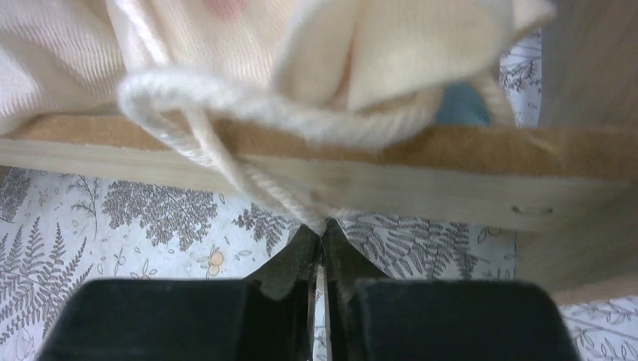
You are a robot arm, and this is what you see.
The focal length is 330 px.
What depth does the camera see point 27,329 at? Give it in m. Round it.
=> Depth: 0.25 metres.
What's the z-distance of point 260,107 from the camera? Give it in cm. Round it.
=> About 7 centimetres.
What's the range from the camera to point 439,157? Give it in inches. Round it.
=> It's roughly 3 inches from the lens.
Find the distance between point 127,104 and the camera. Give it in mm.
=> It's roughly 77 millimetres from the lens.
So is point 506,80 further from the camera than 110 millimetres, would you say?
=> Yes
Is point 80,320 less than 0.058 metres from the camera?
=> Yes
